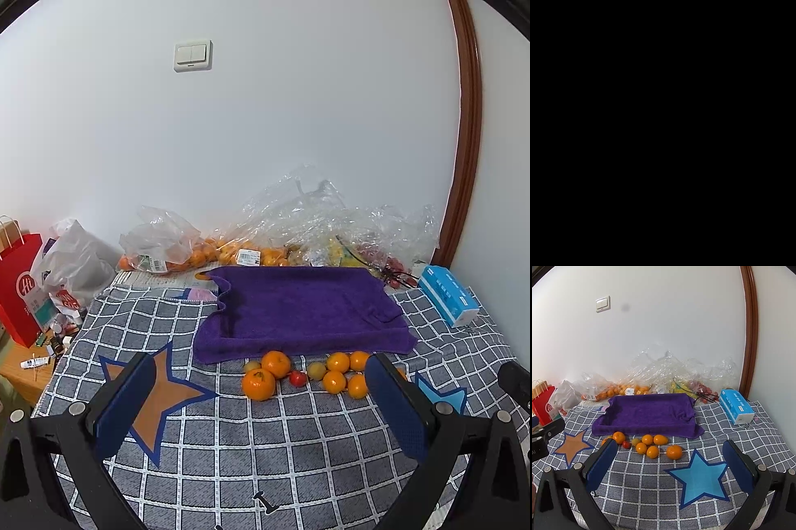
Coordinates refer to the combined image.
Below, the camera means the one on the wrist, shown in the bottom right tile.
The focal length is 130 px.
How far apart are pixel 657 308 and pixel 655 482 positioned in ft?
2.272

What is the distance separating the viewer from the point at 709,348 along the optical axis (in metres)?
0.594

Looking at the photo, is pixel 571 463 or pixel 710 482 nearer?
pixel 710 482

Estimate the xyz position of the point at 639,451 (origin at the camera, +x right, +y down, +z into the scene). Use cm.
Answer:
(-7.0, 14.8, 32.3)

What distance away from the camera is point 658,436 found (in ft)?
1.172

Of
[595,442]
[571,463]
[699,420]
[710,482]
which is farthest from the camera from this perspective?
[699,420]

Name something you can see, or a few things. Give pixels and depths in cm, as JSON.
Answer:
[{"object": "orange star", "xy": [572, 445], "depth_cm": 34.2}, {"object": "blue tissue pack", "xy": [736, 406], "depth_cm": 39.7}, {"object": "blue star", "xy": [699, 477], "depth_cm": 25.2}, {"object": "purple towel", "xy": [647, 414], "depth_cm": 48.8}, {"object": "grey checked cloth", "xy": [647, 489], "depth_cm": 23.3}]

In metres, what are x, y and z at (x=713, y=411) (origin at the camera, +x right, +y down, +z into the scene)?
(0.198, 0.054, 0.469)

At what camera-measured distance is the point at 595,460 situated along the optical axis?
71mm

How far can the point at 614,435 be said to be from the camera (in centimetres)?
35.7

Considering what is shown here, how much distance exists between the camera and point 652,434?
0.388m

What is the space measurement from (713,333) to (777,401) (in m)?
0.457

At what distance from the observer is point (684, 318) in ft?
1.724

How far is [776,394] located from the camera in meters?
0.393

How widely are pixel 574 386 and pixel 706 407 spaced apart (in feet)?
1.938

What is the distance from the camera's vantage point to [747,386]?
632 mm

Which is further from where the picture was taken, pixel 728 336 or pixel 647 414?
pixel 728 336

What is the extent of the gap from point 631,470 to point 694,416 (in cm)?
25.8
